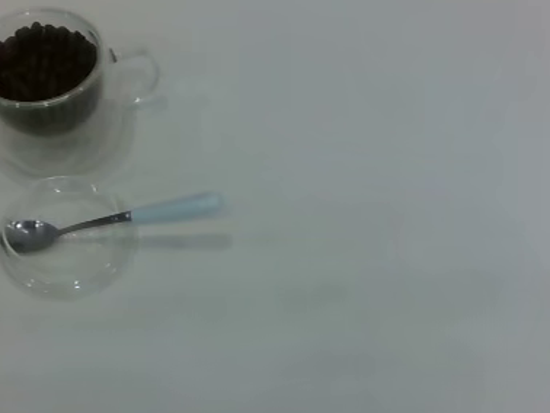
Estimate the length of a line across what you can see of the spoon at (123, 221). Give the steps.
True size ≈ 13.9 cm
Opposite edges: (5, 239), (220, 207)
Size in pixels = sqrt((220 - 5)^2 + (239 - 207)^2) = 217 px
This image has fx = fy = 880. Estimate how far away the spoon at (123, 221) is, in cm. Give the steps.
Distance = focal length * true size / size in pixels = 880 * 13.9 / 217 = 56.4 cm
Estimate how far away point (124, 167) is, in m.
0.603
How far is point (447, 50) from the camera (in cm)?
65.2
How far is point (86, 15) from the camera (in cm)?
68.4
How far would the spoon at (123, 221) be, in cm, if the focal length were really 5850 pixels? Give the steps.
Distance = focal length * true size / size in pixels = 5850 * 13.9 / 217 = 374.7 cm
